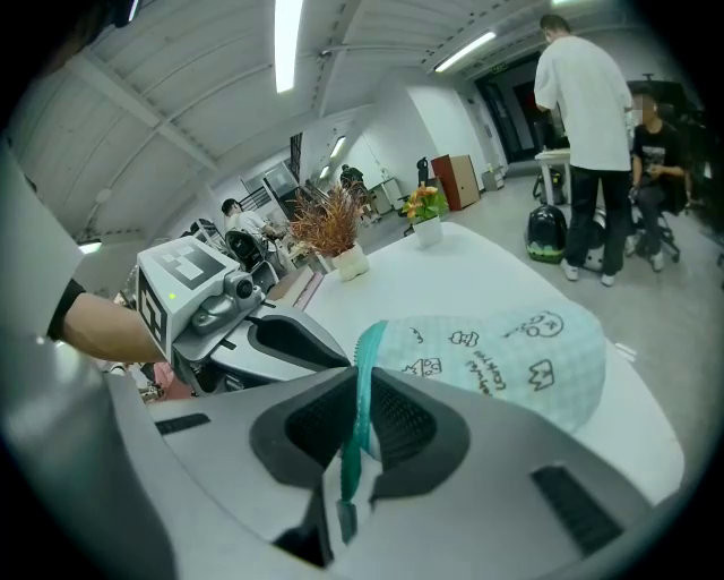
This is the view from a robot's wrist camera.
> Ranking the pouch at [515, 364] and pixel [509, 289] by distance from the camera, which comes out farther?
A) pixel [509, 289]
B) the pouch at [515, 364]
A
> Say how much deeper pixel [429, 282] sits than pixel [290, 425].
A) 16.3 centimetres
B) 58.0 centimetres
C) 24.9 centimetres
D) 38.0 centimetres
C
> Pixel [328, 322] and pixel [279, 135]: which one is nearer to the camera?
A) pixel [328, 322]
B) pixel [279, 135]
A
